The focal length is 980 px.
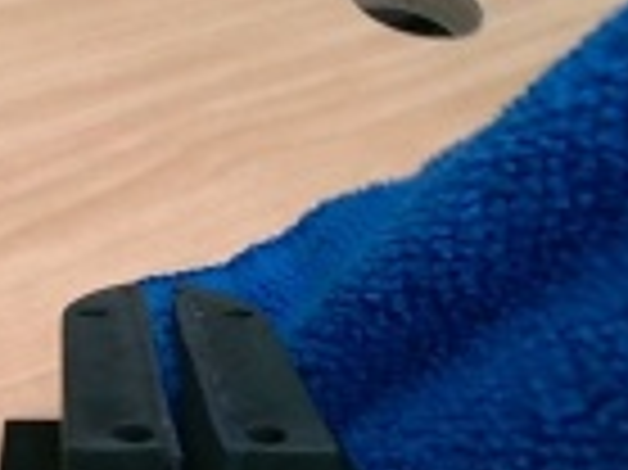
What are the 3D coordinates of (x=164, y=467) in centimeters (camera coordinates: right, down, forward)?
(-1.2, 1.8, 7.6)

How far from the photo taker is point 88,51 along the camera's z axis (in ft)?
1.040

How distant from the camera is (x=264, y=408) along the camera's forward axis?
0.084 m

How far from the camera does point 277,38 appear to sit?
0.350 meters

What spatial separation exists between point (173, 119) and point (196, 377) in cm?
22.0

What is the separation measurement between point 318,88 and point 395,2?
0.312 ft

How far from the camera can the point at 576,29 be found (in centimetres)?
40.2

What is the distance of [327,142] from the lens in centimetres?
31.3

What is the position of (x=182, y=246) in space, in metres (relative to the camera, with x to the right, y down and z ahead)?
(-0.035, 0.003, 0.261)

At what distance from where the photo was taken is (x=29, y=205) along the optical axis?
0.257m

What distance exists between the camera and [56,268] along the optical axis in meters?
0.243

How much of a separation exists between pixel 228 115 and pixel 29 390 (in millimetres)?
126

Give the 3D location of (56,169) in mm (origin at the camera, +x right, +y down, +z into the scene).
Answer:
(-72, -19, 271)

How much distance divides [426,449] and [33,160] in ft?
0.622

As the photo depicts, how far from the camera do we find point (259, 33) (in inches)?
13.74

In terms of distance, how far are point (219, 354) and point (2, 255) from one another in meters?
0.164

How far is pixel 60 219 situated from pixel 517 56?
19.0 cm

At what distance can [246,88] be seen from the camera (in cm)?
32.3
